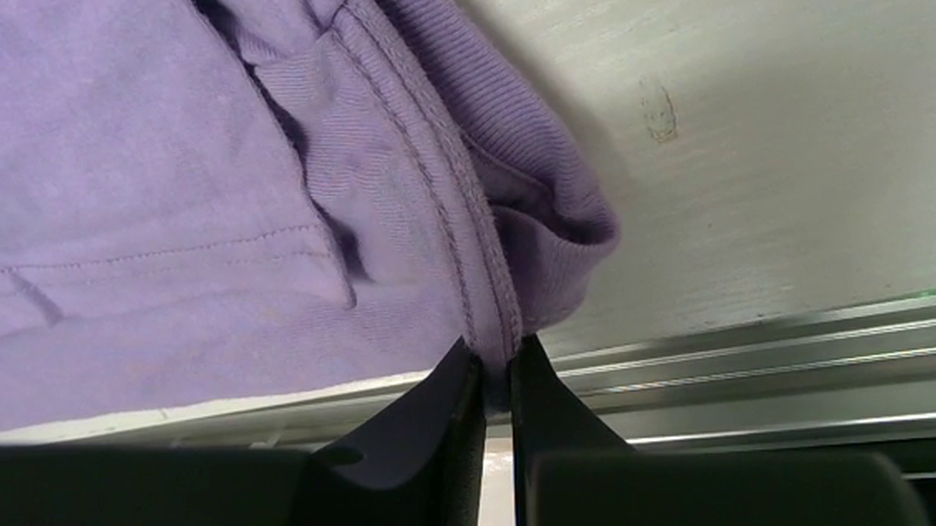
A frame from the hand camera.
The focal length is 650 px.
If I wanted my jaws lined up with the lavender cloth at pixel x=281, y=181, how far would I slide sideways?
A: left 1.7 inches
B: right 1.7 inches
A
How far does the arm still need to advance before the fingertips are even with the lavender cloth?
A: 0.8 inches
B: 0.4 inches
B
